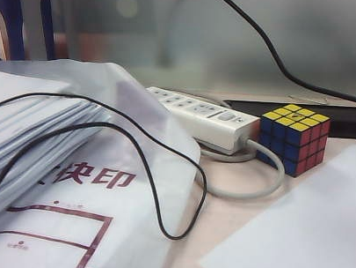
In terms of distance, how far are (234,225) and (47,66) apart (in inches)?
11.75

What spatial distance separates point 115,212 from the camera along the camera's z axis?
345 millimetres

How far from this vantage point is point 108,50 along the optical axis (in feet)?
2.218

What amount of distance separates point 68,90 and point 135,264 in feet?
0.742

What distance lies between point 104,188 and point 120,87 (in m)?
0.159

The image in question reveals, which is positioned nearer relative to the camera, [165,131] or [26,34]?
[165,131]

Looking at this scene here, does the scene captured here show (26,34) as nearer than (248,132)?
No

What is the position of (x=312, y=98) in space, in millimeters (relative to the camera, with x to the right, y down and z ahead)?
(226, -60, 657)

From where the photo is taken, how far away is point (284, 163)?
0.443 metres

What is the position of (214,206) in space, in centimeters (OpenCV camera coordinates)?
(3.7, 7.2, 39.3)

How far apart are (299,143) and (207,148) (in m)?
0.117

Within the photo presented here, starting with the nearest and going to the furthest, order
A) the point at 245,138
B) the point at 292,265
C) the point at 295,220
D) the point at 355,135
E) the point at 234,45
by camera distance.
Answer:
1. the point at 292,265
2. the point at 295,220
3. the point at 245,138
4. the point at 355,135
5. the point at 234,45

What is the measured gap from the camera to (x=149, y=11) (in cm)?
63.8

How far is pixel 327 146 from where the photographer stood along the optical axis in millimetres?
504

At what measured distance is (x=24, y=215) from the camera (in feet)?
1.137

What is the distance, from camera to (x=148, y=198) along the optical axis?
363 millimetres

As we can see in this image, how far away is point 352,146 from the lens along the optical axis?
0.503 m
